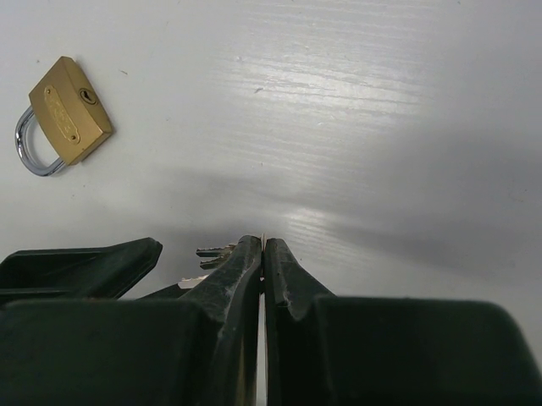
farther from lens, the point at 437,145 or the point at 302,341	The point at 437,145
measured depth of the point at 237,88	8 inches
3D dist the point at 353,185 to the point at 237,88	4 inches
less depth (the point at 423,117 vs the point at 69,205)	The point at 423,117
